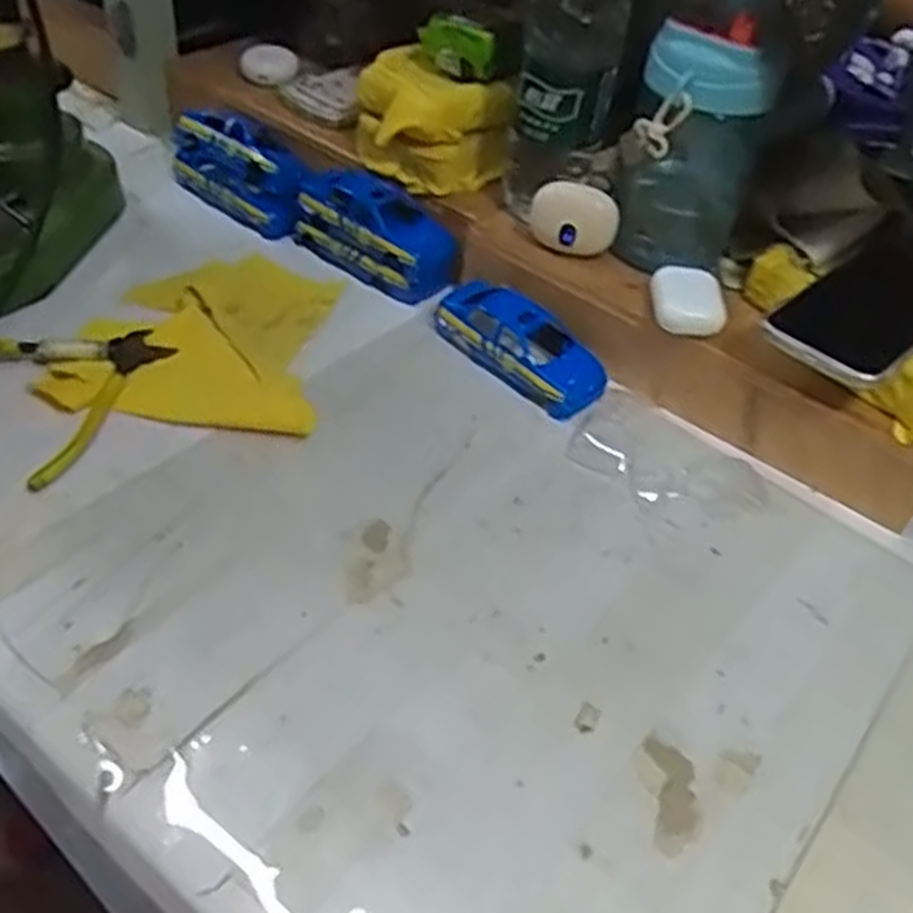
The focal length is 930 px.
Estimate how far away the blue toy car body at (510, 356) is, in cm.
63.5
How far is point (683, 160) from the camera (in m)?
0.568
